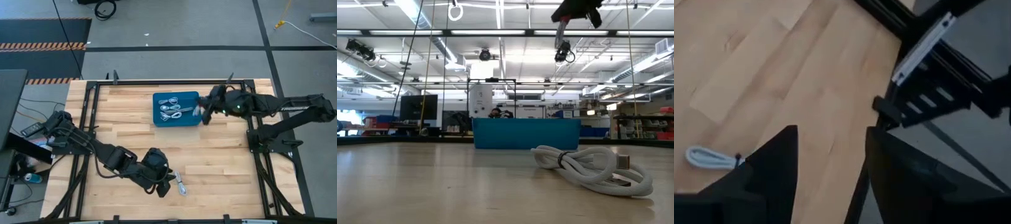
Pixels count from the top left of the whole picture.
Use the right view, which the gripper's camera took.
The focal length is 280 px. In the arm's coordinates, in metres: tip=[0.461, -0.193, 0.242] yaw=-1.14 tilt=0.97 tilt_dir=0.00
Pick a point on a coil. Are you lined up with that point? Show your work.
Coil: pixel (711, 159)
Spot straight below the gripper: (695, 205)
Gap right in the image ≈ 0.006 m
Gap up in the image ≈ 0.048 m
Image right, in the arm's axes = (cos(yaw), sin(yaw)) = (cos(-1.14), sin(-1.14)) = (0.418, -0.909)
Image up, in the arm's axes = (-sin(yaw), cos(yaw)) = (0.909, 0.418)
Move = gap right · image right + gap up · image up = 0.006 · (0.418, -0.909) + 0.048 · (0.909, 0.418) = (0.046, 0.015) m
Target = tip + move = (0.461, -0.193) + (0.046, 0.015) = (0.507, -0.178) m
Distance to move = √(0.046² + 0.015²) = 0.048 m
Lined up (within 0.02 m)? 0.048 ≥ 0.02, so no
